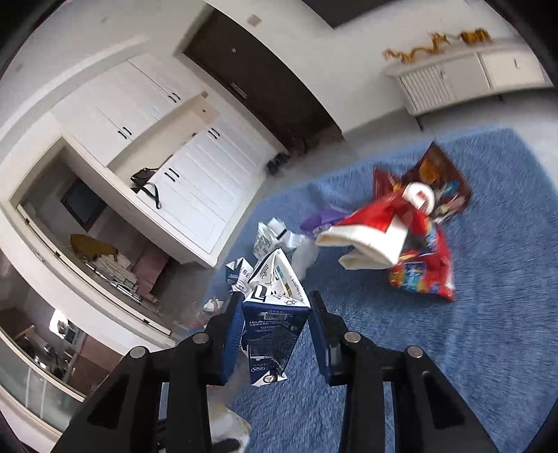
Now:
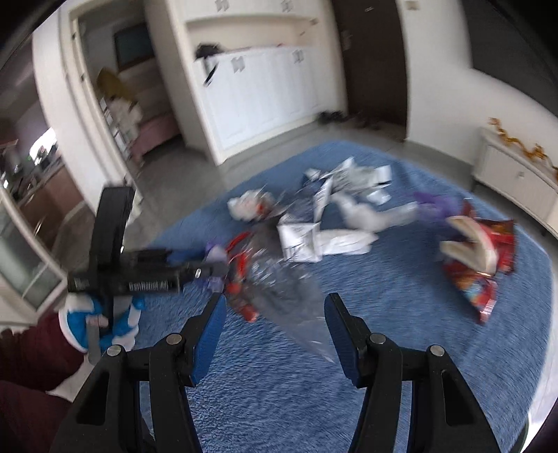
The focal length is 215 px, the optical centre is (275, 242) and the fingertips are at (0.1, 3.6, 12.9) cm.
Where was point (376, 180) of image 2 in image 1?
[276, 234]
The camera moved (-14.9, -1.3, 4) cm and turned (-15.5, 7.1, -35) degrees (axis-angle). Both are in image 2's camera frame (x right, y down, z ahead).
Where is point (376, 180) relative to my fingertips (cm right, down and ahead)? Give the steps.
Match in image 1: (276, 234)
Lens distortion: too large to triangulate
Depth by eye ≈ 24.8 cm
Right of the camera ≈ 13.1 cm
Down from the camera ≈ -8.0 cm
Offset = (right, down, depth) − fingertips = (13.1, -8.0, 24.8) − (0.1, 3.6, 12.9) = (13.0, -11.6, 11.9) cm
Between the fingers? no
